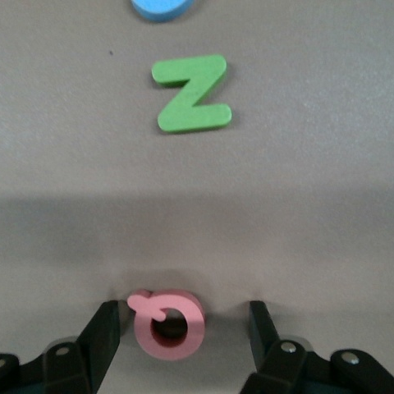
(1) What distance is there between the pink-red letter near (x=168, y=323) and the spot at (x=155, y=119) in meters?
Solution: 0.095
(2) Please report the distance between the lens and the pink-red letter near (x=168, y=323). Answer in meters.
Solution: 0.151
(3) depth of the spot at (x=43, y=337)
Answer in meters.
Solution: 0.156
